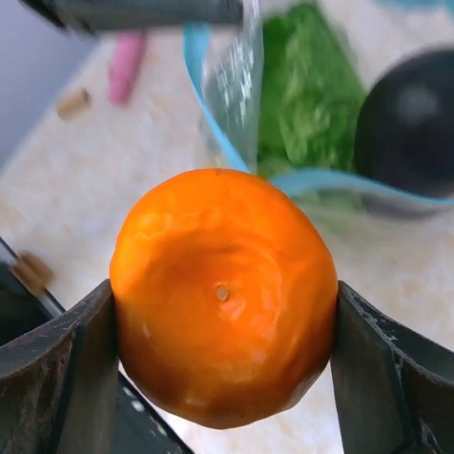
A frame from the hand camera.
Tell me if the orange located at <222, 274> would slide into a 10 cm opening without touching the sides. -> yep
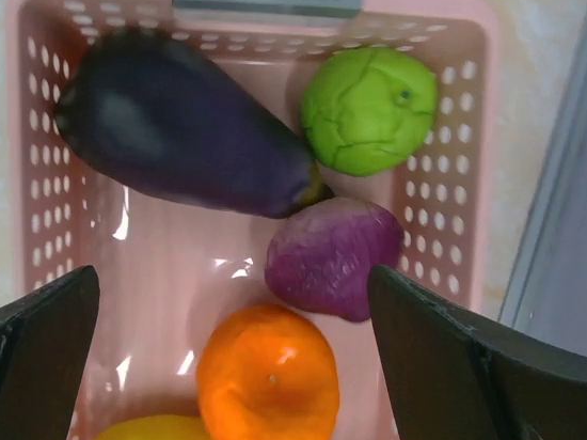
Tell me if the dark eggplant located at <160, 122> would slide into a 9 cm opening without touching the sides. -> yep
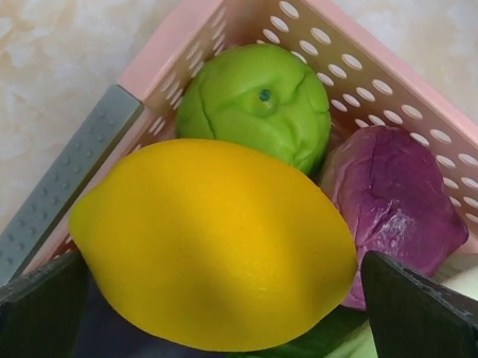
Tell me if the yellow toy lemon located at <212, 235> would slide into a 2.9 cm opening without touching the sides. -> nope
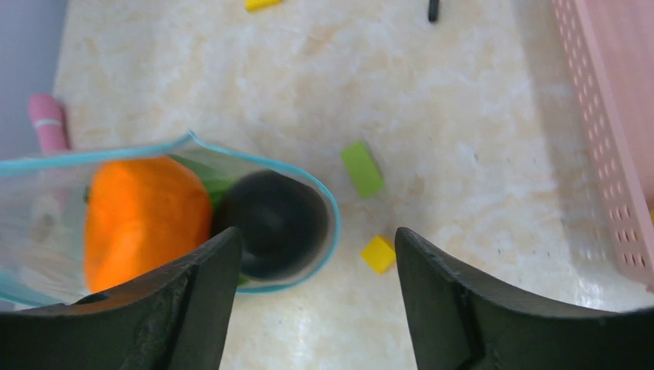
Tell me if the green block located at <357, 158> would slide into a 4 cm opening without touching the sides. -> yep
